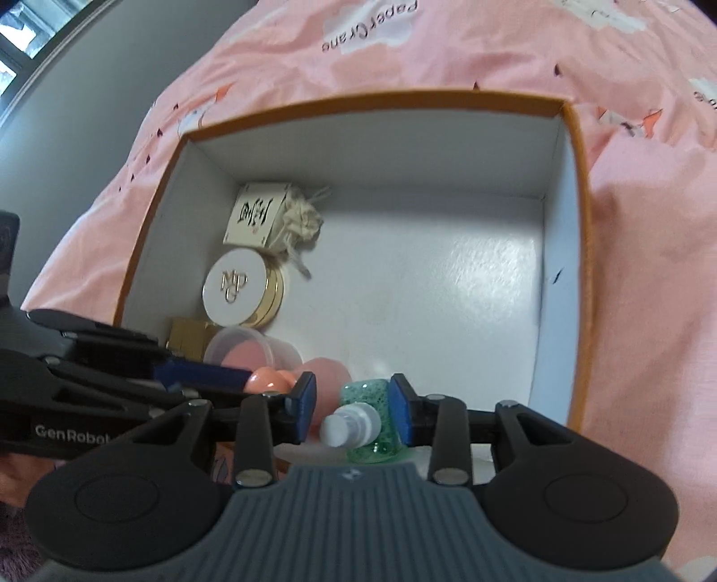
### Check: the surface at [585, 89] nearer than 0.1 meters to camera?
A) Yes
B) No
B) No

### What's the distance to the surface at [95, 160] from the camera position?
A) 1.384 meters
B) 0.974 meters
B) 0.974 meters

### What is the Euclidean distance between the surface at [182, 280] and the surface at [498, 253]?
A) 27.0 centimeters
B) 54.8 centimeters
A) 27.0 centimeters

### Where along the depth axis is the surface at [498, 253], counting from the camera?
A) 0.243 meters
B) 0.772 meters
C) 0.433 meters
A) 0.243 meters

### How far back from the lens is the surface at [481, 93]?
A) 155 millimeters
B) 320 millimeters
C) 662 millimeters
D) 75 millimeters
A) 155 millimeters

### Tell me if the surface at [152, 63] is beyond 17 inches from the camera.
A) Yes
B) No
A) Yes

